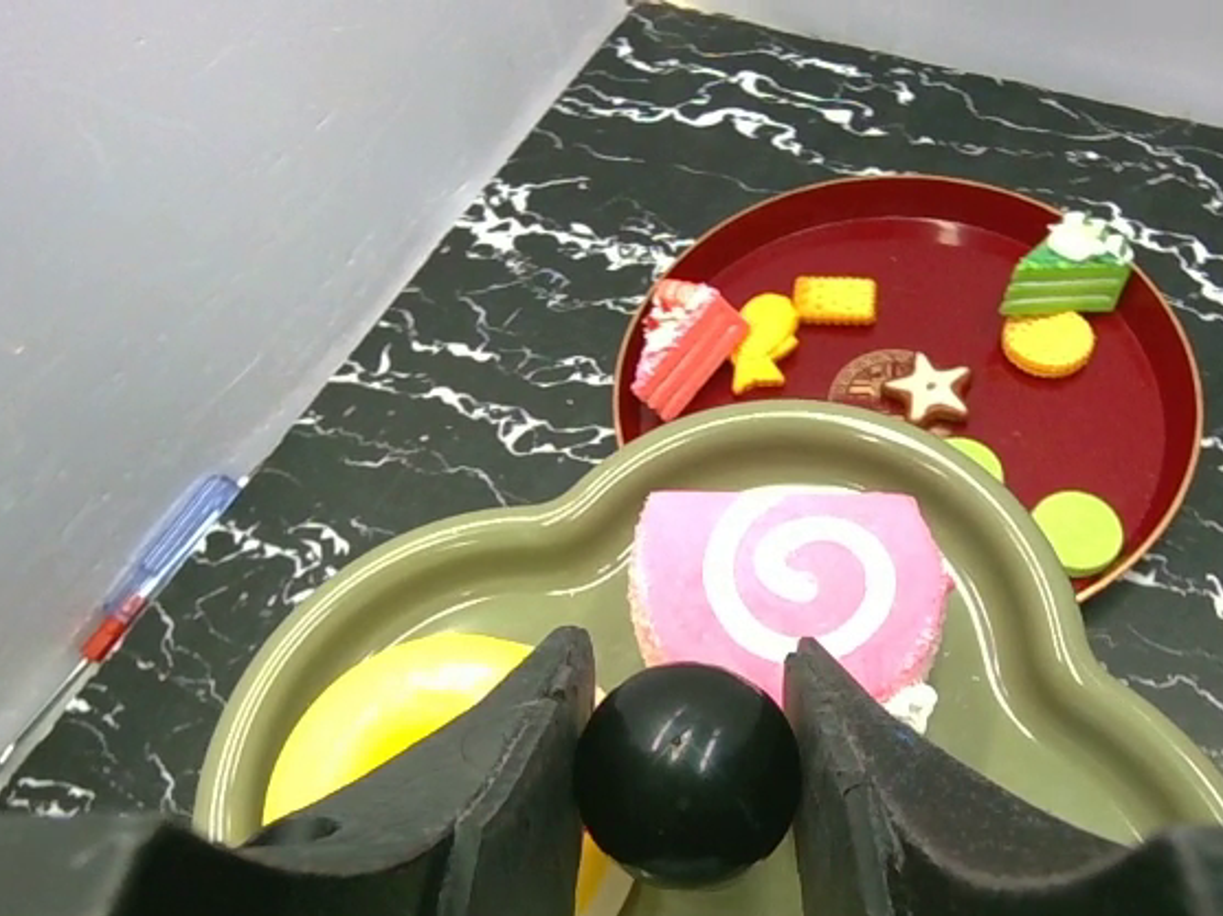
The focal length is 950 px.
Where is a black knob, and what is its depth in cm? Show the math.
Position in the image: (683, 778)
Edge pixels: (687, 664), (687, 888)
Apparent size = 888 - 664 = 224 px
Actual size: about 2.8 cm
Distance = focal length * actual size / apparent size = 950 * 2.8 / 224 = 11.9 cm
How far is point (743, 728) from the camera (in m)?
0.118
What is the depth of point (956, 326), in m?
0.540
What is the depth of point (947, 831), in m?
0.073
